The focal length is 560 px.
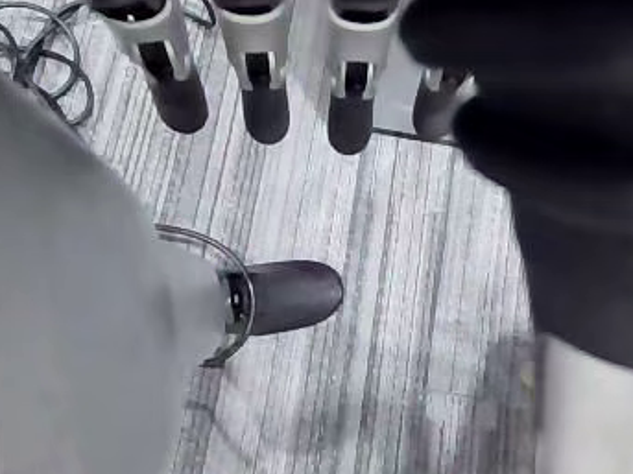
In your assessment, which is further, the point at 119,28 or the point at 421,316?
the point at 421,316

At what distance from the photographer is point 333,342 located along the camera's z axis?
0.562m

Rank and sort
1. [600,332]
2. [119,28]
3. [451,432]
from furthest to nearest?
[451,432]
[119,28]
[600,332]

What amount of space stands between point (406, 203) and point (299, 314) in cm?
16.8

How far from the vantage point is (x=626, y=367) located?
0.211 feet

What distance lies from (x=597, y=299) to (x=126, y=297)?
0.126 meters

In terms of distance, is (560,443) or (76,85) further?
(76,85)

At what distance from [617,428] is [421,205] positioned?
0.535 meters

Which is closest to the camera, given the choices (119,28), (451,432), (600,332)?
(600,332)

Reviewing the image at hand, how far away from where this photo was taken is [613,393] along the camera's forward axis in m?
0.068

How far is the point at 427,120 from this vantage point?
0.167 meters

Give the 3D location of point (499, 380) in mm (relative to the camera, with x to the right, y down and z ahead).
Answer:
(186, 147, 561)

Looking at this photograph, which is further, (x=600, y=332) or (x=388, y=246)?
(x=388, y=246)

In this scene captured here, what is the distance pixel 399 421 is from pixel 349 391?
57mm

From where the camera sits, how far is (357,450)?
0.541 meters

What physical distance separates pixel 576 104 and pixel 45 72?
66.6 cm

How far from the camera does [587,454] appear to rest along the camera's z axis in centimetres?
7.8

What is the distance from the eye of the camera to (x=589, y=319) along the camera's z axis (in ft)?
0.208

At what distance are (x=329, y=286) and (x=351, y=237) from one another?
0.213 feet

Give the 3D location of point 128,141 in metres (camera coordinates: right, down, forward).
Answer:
(-0.198, -0.101, 0.596)

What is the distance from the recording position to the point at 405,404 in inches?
21.73

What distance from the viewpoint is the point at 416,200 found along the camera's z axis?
1.966ft

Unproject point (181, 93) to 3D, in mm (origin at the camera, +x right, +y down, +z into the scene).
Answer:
(-38, -41, 161)
